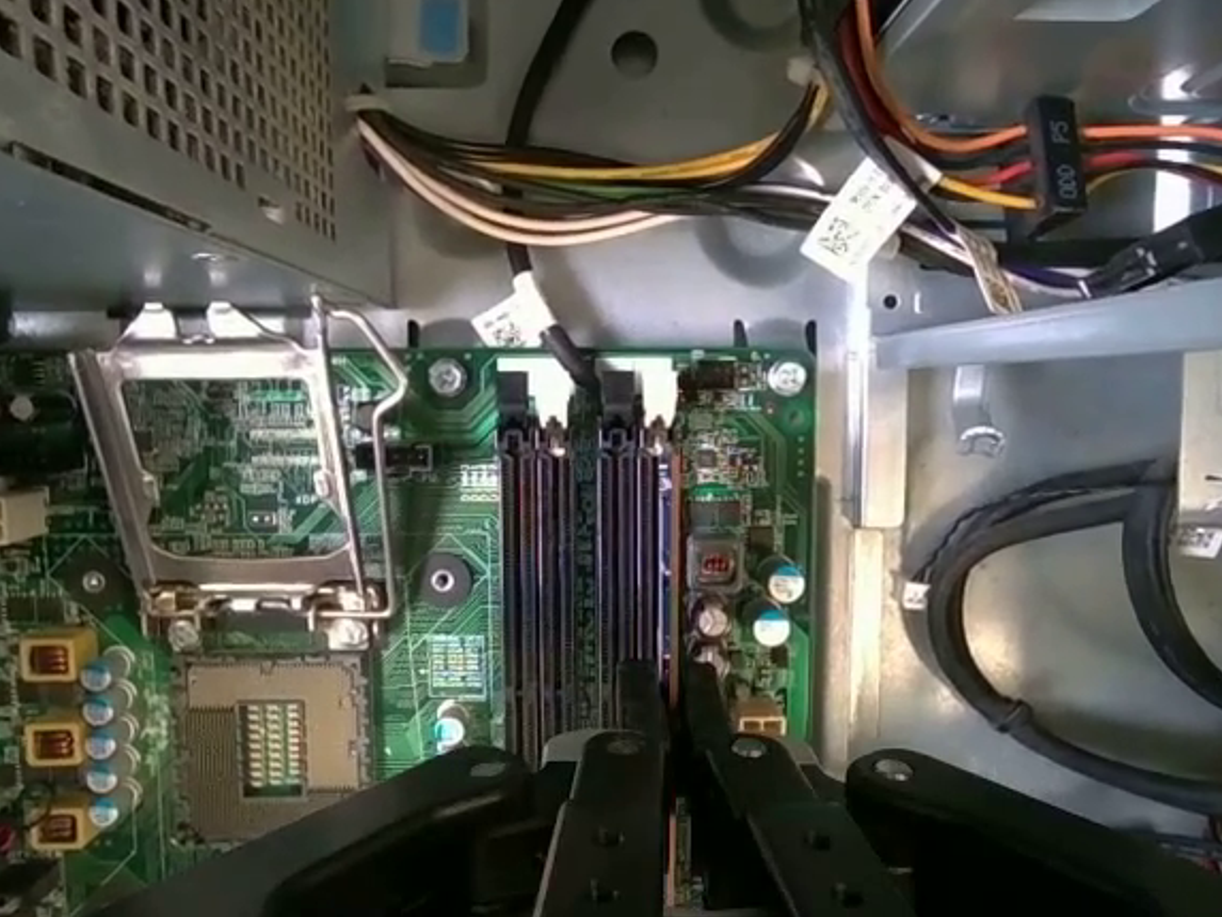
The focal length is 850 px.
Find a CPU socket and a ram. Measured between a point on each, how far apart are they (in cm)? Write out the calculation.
CPU socket: pixel (254, 736), depth: about 18.3 cm
Ram: pixel (672, 598), depth: about 17.0 cm
Difference in the image plane: about 9.6 cm
Depth difference = 18.3 - 17.0 = 1.3 cm
Straight-line distance = sqrt(difference in the image plane^2 + depth difference^2) = sqrt(9.6^2 + 1.3^2) = 9.7 cm
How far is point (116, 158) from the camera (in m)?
0.077
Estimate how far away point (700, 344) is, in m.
0.189
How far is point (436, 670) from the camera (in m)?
0.183
